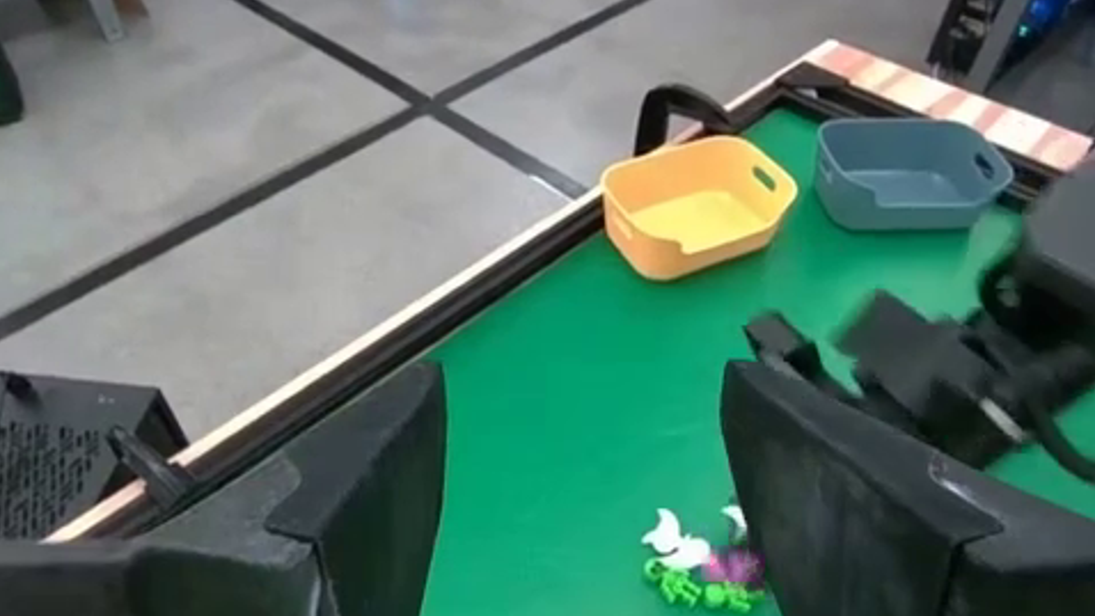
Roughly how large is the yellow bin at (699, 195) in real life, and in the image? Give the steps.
Real size ≈ 17.4 cm
Opposite edges: (608, 233), (789, 175)
Size in the image = √((789 - 608)² + (233 - 175)²) = 190 px
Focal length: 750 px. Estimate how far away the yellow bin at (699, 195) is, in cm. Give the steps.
Depth = focal length × real size / size in the image = 750 × 17.4 / 190 = 68.7 cm
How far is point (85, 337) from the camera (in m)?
1.796
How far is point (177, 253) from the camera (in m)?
2.014
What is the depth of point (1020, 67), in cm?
256.3
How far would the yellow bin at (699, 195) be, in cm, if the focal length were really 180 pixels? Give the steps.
Depth = focal length × real size / size in the image = 180 × 17.4 / 190 = 16.5 cm
